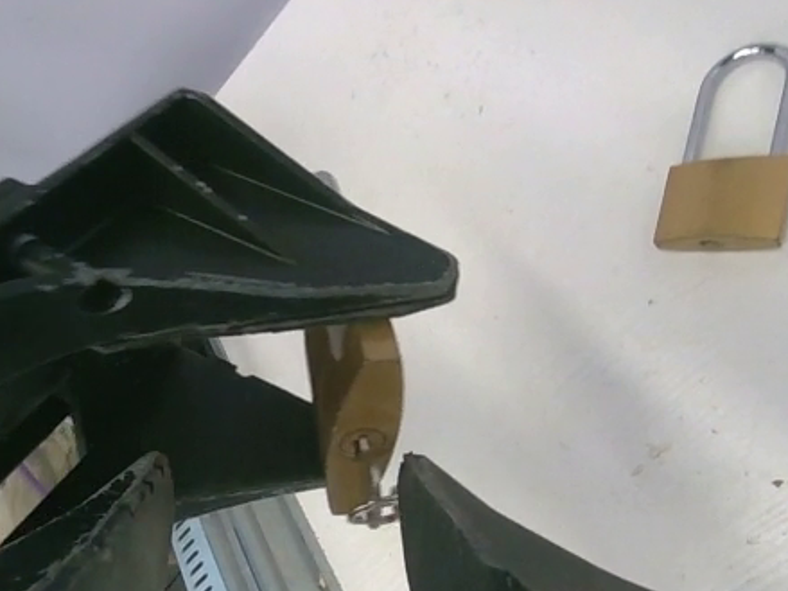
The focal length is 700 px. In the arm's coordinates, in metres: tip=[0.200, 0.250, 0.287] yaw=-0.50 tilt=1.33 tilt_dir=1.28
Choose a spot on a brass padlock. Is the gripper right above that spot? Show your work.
Brass padlock: pixel (724, 203)
Where the gripper would land: (643, 575)
Error right in the image ≈ 0.073 m
Error up in the image ≈ 0.175 m
Image right, in the arm's axes = (cos(yaw), sin(yaw)) = (cos(-0.50), sin(-0.50)) = (0.878, -0.479)
Image up, in the arm's axes = (-sin(yaw), cos(yaw)) = (0.479, 0.878)
Move = error right · image right + error up · image up = 0.073 · (0.878, -0.479) + 0.175 · (0.479, 0.878) = (0.148, 0.119) m
Target = tip + move = (0.200, 0.250) + (0.148, 0.119) = (0.348, 0.369) m
Distance to move = √(0.148² + 0.119²) = 0.190 m
Lined up (within 0.02 m)? 0.190 ≥ 0.02, so no
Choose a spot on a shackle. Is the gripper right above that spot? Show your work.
Shackle: pixel (779, 54)
Where the gripper would land: (643, 575)
Error right in the image ≈ 0.113 m
Error up in the image ≈ 0.256 m
Image right, in the arm's axes = (cos(yaw), sin(yaw)) = (cos(-0.50), sin(-0.50)) = (0.878, -0.479)
Image up, in the arm's axes = (-sin(yaw), cos(yaw)) = (0.479, 0.878)
Move = error right · image right + error up · image up = 0.113 · (0.878, -0.479) + 0.256 · (0.479, 0.878) = (0.222, 0.171) m
Target = tip + move = (0.200, 0.250) + (0.222, 0.171) = (0.422, 0.421) m
Distance to move = √(0.222² + 0.171²) = 0.280 m
Lined up (within 0.02 m)? 0.280 ≥ 0.02, so no
